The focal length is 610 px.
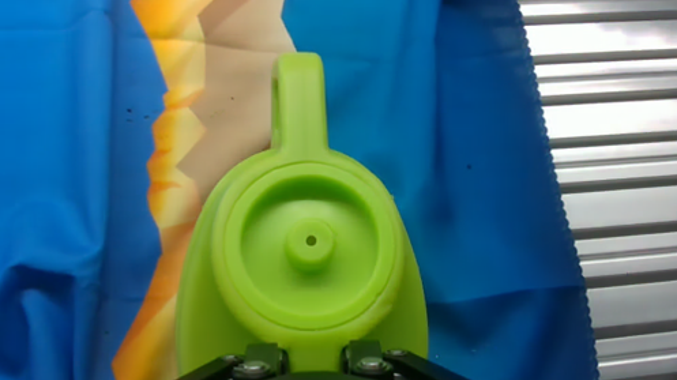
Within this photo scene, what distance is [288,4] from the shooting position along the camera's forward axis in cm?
53.3

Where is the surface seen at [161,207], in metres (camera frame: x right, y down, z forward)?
(-0.137, 0.014, 0.473)

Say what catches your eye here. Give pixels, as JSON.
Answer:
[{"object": "can", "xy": [309, 259]}]

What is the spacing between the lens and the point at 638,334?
19.49 inches

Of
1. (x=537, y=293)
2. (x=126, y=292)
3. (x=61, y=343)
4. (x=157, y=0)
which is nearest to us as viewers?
(x=61, y=343)

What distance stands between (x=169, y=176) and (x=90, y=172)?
0.058 m

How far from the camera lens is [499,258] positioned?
489 mm

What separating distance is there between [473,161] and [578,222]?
0.326ft

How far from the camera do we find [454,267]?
47.8cm

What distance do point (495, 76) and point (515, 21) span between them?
5.9 centimetres

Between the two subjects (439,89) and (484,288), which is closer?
(484,288)

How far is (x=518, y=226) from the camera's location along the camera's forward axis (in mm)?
502

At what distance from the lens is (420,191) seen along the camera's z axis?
47.9cm

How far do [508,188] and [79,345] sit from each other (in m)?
0.346

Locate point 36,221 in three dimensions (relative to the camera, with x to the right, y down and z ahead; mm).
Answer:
(-216, 22, 438)

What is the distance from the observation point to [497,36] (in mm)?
547

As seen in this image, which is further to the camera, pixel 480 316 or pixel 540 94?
pixel 540 94

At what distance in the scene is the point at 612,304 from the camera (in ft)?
1.637
